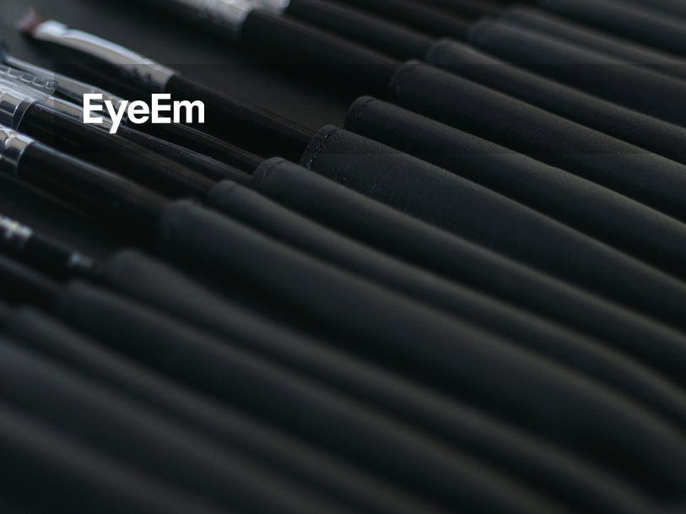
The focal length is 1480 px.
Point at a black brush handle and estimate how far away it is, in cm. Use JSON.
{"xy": [112, 152], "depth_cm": 26.4}
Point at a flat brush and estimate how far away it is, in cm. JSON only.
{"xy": [234, 18], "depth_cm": 30.4}
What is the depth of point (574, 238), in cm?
25.2
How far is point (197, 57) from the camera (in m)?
0.30
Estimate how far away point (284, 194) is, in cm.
25.9
